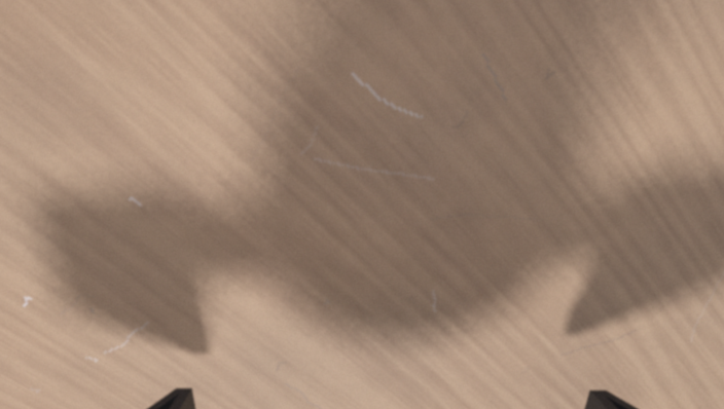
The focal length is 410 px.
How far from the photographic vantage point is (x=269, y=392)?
0.383 feet

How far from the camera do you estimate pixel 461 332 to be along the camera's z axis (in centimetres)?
11.3

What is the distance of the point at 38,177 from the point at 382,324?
0.087 meters

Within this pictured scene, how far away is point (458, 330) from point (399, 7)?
0.081 m

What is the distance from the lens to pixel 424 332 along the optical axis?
0.369 feet

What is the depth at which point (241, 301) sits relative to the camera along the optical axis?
0.340ft

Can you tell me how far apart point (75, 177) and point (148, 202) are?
0.016 metres

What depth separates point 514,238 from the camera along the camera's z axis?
0.336ft

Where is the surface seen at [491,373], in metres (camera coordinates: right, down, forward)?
(0.036, 0.048, 0.120)

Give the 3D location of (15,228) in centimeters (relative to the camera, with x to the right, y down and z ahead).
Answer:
(-7.9, 0.5, 9.1)

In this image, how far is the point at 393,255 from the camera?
10.2 centimetres

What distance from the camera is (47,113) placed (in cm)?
8.1

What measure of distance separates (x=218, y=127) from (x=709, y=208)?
116 mm

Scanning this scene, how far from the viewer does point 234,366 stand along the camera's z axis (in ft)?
0.368

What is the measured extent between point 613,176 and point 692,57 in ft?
0.092

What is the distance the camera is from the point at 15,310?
9.9 cm

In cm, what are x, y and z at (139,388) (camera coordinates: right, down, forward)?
(-6.1, 5.1, 11.3)
